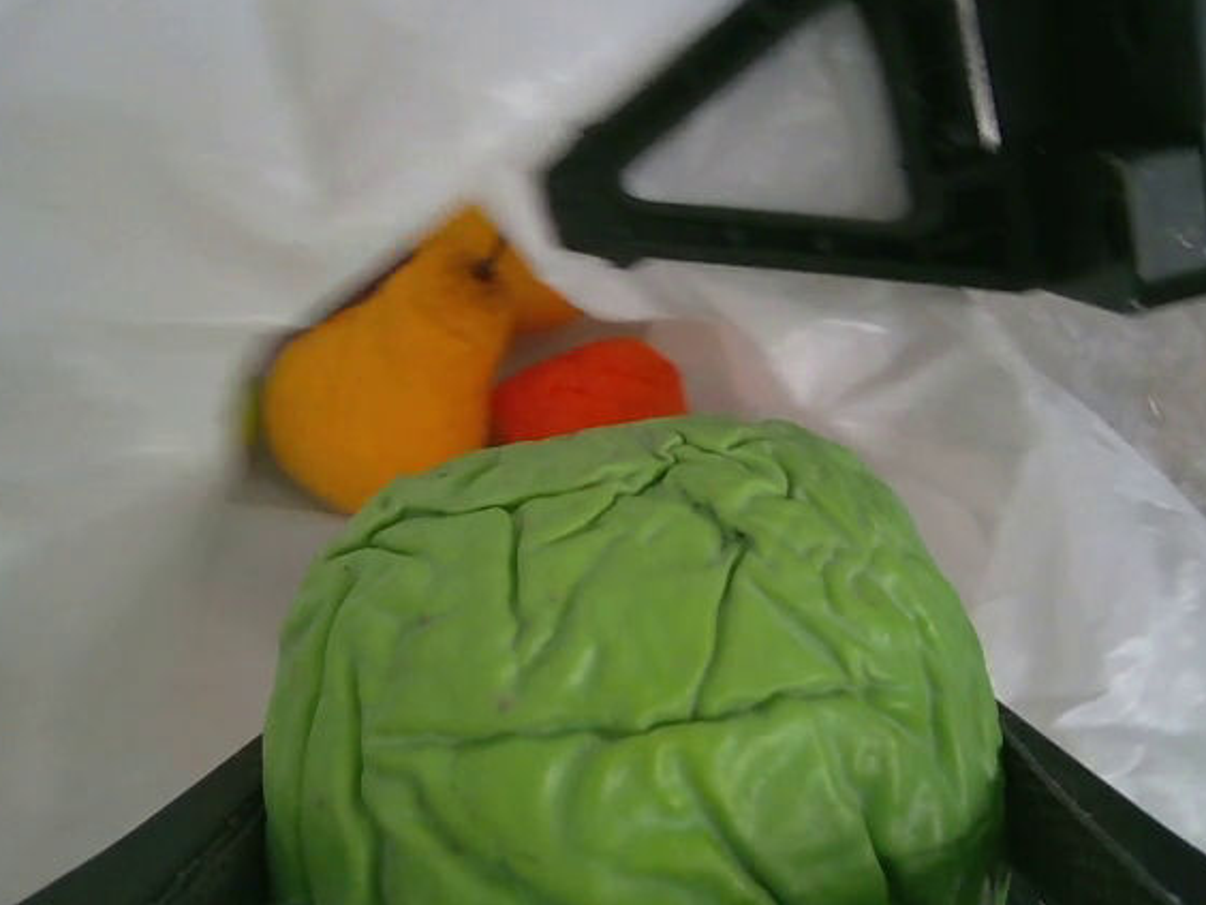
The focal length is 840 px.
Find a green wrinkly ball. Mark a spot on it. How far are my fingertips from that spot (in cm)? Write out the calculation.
Where the fingertips would meet: at (644, 720), depth ≈ 9.6 cm
Green wrinkly ball: at (636, 664), depth ≈ 6.8 cm
Ahead = object depth - fingertip depth = 6.8 - 9.6 = -2.8 cm
Right of the fingertips ≈ -0.1 cm
Down from the fingertips ≈ -1.4 cm
Distance = sqrt(ahead^2 + right^2 + down^2) = sqrt((-2.8)^2 + (-0.1)^2 + (-1.4)^2) = 3.1 cm
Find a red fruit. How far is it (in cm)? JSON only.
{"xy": [586, 386], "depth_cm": 25.5}
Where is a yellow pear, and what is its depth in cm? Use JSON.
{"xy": [392, 375], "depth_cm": 22.9}
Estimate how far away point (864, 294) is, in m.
0.148
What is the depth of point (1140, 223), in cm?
10.1
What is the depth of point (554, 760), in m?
0.061
